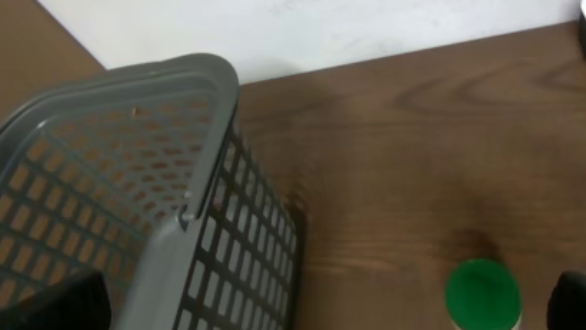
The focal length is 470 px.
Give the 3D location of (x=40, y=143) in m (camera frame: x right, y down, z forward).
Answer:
(-0.275, -0.024, 0.525)

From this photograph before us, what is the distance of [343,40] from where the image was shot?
0.711m

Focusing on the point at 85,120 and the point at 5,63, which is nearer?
the point at 85,120

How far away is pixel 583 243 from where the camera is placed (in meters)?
0.471

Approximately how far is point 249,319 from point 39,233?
0.264 m

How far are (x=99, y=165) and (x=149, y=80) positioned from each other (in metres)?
0.176

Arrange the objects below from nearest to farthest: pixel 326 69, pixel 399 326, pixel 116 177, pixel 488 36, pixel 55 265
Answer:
pixel 399 326 < pixel 55 265 < pixel 116 177 < pixel 488 36 < pixel 326 69

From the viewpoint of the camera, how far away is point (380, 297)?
529 millimetres

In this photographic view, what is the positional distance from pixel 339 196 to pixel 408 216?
99mm

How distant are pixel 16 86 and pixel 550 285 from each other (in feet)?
2.410

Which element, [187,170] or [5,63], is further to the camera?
[5,63]

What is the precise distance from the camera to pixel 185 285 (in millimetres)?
314

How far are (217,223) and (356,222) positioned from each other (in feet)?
0.843

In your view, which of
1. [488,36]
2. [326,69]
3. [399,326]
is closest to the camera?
[399,326]

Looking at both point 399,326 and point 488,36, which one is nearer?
point 399,326

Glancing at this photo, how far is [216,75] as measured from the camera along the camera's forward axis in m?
0.410

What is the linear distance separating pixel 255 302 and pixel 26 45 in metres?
0.543

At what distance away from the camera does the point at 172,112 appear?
0.480 m

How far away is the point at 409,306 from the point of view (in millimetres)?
511

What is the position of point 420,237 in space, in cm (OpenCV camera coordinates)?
(15.2, 8.6, 54.7)

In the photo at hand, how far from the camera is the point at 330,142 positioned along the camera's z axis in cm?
67.8

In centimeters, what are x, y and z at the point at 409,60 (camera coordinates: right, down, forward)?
(18.1, -16.2, 70.1)

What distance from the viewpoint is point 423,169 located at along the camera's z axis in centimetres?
59.2
